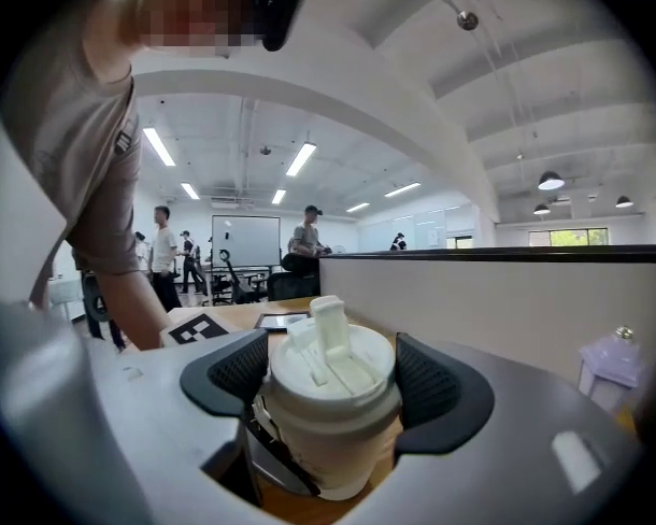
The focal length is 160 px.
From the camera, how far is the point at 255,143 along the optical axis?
313.5 cm

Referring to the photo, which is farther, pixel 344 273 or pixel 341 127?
pixel 341 127

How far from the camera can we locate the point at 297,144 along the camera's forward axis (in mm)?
3390

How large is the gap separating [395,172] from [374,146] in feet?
4.919

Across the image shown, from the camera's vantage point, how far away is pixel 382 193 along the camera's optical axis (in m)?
5.956

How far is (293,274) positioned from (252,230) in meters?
2.111

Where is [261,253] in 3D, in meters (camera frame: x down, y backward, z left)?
(-0.162, -2.841, 1.203)

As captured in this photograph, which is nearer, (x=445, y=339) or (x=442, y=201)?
(x=445, y=339)

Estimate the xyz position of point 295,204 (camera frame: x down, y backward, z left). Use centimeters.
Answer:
(-242.1, -655.1, 139.1)

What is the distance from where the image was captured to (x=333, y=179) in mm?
5370

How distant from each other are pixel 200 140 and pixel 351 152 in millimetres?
3666

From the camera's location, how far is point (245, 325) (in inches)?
21.96

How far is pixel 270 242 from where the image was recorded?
2901 millimetres

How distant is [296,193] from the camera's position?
6344 millimetres

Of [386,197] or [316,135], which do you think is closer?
[316,135]

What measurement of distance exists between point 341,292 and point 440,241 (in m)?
4.992

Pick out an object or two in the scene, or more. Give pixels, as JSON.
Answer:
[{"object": "lid", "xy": [333, 363]}]

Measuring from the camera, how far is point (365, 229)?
663.4 centimetres
